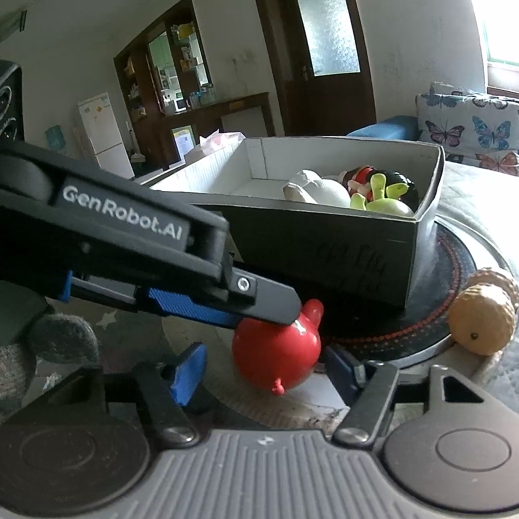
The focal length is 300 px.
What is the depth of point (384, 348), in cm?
17.3
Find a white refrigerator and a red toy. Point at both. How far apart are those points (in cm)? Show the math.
White refrigerator: pixel (100, 135), depth ≈ 336.6 cm
Red toy: pixel (275, 357), depth ≈ 12.9 cm
Offset in the image plane ≈ 307.5 cm
Depth offset = 336.6 − 12.9 = 323.7 cm
Distance = √(offset in the image plane² + depth offset²) = √(307.5² + 323.7²) = 446.5 cm
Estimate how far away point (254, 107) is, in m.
2.242
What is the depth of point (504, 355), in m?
0.136
